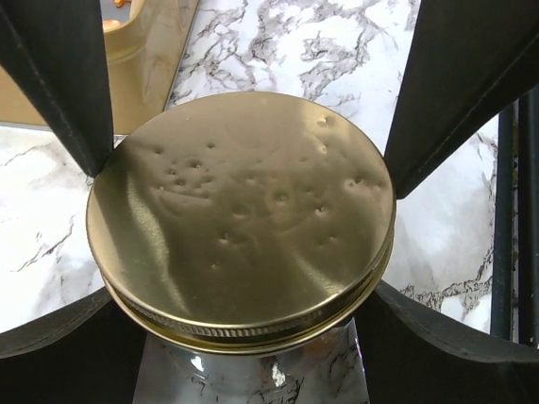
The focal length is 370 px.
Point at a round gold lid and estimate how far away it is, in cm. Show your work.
Location: (242, 211)
Edges: (87, 235), (393, 210)
Span in the image = sqrt((393 - 87)^2 + (235 - 210)^2) = 307 px
True span: about 7.6 cm
Depth = focal length * true span / span in the image = 370 * 7.6 / 307 = 9.2 cm
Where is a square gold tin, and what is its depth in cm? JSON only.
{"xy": [145, 49], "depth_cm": 16.6}
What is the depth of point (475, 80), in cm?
7.8
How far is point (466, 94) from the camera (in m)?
0.081
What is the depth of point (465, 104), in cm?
8.2
